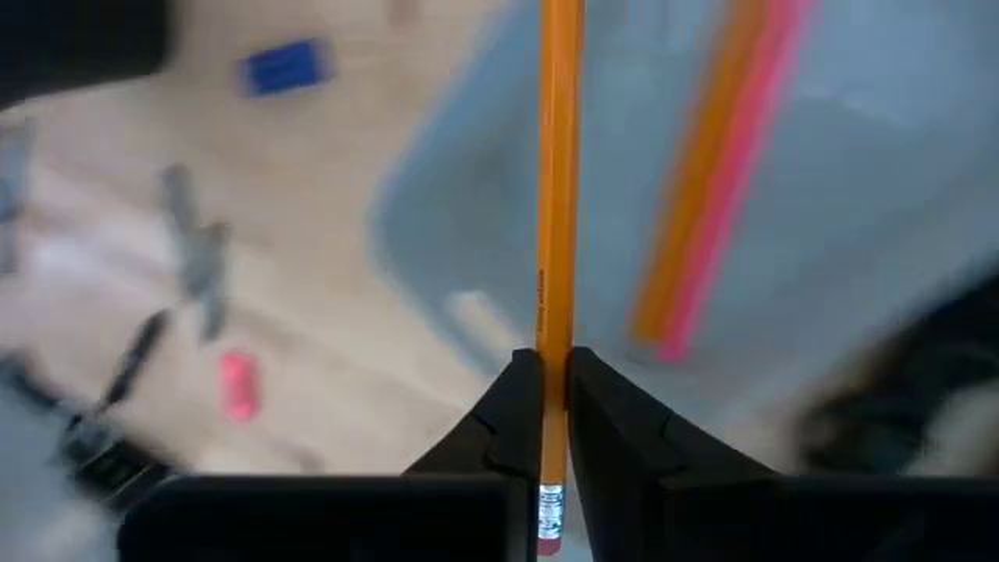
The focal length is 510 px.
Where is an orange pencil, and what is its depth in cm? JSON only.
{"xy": [740, 32], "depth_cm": 17.6}
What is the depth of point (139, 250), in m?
0.34
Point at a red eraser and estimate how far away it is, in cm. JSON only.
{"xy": [238, 367], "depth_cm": 34.5}
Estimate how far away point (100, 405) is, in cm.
43.2
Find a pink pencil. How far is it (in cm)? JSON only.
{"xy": [775, 53], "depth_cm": 17.5}
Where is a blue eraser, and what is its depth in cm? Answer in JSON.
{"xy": [283, 69], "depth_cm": 24.5}
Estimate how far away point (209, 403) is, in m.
0.37
